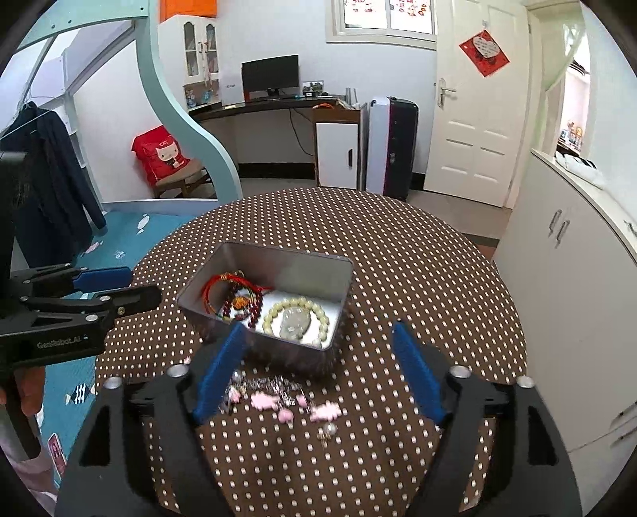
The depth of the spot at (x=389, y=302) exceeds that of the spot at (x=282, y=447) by 4.4 inches.
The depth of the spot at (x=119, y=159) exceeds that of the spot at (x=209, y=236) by 31.4 inches.
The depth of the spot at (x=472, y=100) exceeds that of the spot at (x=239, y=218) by 35.7 inches.
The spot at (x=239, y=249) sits 10.2 inches from the camera.
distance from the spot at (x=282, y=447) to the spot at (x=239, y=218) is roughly 14.4 inches
